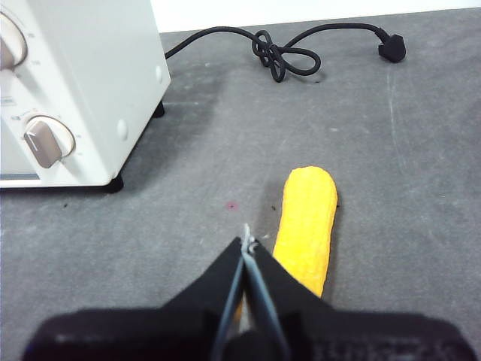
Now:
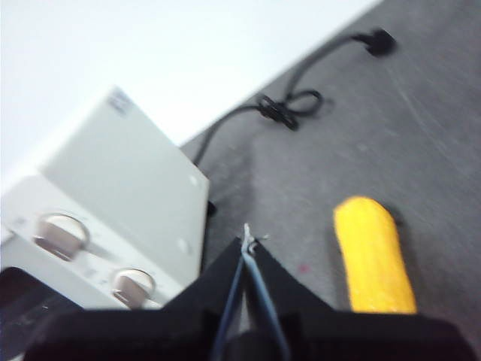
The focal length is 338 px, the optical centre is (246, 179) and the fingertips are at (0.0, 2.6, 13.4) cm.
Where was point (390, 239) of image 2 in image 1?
[330, 214]
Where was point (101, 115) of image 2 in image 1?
out of view
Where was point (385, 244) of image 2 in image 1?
[325, 217]
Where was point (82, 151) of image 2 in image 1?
out of view
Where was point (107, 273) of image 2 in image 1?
[26, 110]
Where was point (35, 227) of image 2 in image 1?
out of view
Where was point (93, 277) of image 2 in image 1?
[7, 107]
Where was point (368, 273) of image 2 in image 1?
[301, 233]
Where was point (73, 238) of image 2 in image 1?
[6, 52]
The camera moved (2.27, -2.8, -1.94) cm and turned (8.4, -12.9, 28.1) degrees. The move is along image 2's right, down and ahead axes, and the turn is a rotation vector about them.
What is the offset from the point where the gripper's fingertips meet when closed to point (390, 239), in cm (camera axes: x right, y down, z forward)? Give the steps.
In image 1: (330, 214)
Lens distortion: small
Corrected for the turn = (330, 214) rotated by (-8.4, 12.9, -28.1) degrees = (437, 200)
Disparity in x = 437 − 390 = 47 px
Pixels from centre = 437 − 246 = 191 px
Depth = (focal length × move right − pixels from centre × move ahead) / disparity = (338 × 2.27 − 191 × (-1.94)) / 47 = (767.26 − (-370.54)) / 47 = 1137.8 / 47 = 24.2 cm
Right of the camera = (x − centre x) × depth / focal length = (390 − 246) × 24.2 / 338 = 10.3 cm
Down from the camera = (y − centre y) × depth / focal length = (239 − 179) × 24.2 / 338 = 4.3 cm
Offset = (right, down, depth) − fingertips = (10.3, 4.3, 24.2) − (0.0, 2.6, 13.4) = (10.3, 1.7, 10.8) cm
Between the fingers? no
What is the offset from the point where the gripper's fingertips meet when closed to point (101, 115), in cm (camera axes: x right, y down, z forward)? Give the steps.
In image 1: out of view, so can't triangulate
Depth by eye ≈ 34.2 cm
Right of the camera = (x − centre x) × depth / focal length = (101 − 246) × 34.2 / 338 = -14.7 cm
Down from the camera = (y − centre y) × depth / focal length = (115 − 179) × 34.2 / 338 = -6.5 cm
Offset = (right, down, depth) − fingertips = (-14.7, -6.5, 34.2) − (0.0, 2.6, 13.4) = (-14.7, -9.1, 20.8) cm
Between the fingers? no
